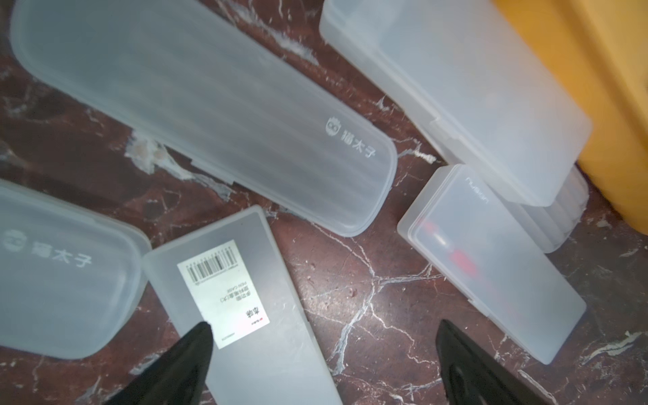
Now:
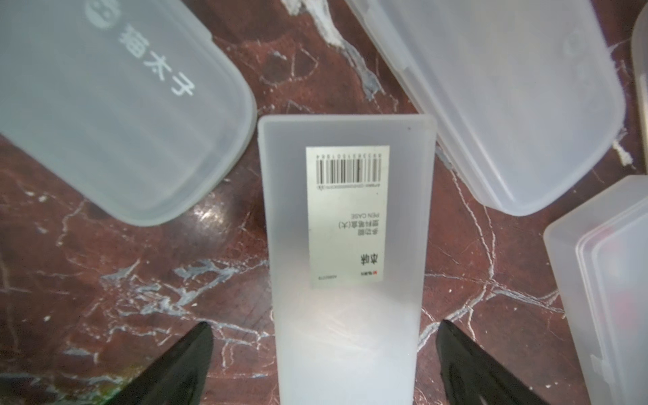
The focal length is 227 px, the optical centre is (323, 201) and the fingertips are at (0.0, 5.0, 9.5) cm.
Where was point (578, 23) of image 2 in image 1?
[330, 114]
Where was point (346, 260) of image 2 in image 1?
[236, 320]
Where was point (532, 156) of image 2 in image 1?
[346, 196]
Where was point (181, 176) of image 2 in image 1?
[105, 310]
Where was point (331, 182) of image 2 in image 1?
[203, 277]
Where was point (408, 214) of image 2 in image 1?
[268, 272]
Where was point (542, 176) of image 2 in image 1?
[358, 205]
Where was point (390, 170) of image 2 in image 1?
[241, 253]
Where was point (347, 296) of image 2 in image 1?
[249, 342]
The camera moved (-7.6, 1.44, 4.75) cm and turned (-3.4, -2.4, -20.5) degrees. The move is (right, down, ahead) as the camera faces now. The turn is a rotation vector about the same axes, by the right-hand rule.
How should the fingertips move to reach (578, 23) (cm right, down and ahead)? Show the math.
Same point in image 1: (330, 114)
Lens distortion: small
With the camera's turn undone = (330, 114) rotated by (3.4, 2.4, 20.5) degrees = (373, 108)
Parallax in x = 373 - 578 = -205 px
Pixels from centre = 373 - 323 = 50 px
Depth = (focal length * move right - pixels from centre * move ahead) / parallax = (227 * (-7.6) - 50 * 4.75) / (-205) = (-1725.2 - 237.5) / (-205) = -1962.7 / (-205) = 9.6 cm
Right of the camera ~ 10.8 cm
Down from the camera ~ -7.1 cm
Offset = (right, down, depth) - fingertips = (10.8, -7.1, 9.6) - (0.0, 5.0, 9.5) = (10.8, -12.1, 0.1) cm
Between the fingers? no
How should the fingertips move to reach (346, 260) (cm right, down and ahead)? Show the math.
Same point in image 1: (236, 320)
Lens distortion: small
With the camera's turn undone = (236, 320) rotated by (3.4, 2.4, 20.5) degrees = (216, 267)
Parallax in x = 216 - 346 = -130 px
Pixels from centre = 216 - 323 = -107 px
Depth = (focal length * move right - pixels from centre * move ahead) / parallax = (227 * (-7.6) - (-107) * 4.75) / (-130) = (-1725.2 - (-508.25)) / (-130) = -1216.95 / (-130) = 9.4 cm
Right of the camera = (x - centre x) * depth / focal length = (346 - 323) * 9.4 / 227 = 1.0 cm
Down from the camera = (y - centre y) * depth / focal length = (260 - 201) * 9.4 / 227 = 2.4 cm
Offset = (right, down, depth) - fingertips = (1.0, 2.4, 9.4) - (0.0, 5.0, 9.5) = (1.0, -2.6, -0.1) cm
Between the fingers? no
